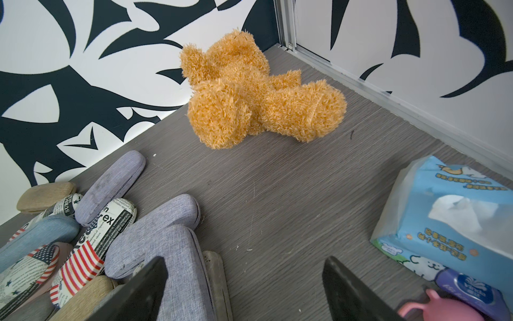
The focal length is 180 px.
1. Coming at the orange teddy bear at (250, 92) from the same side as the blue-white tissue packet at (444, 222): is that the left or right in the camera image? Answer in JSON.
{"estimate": "right"}
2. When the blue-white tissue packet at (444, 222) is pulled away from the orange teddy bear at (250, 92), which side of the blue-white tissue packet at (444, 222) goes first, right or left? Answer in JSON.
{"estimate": "right"}
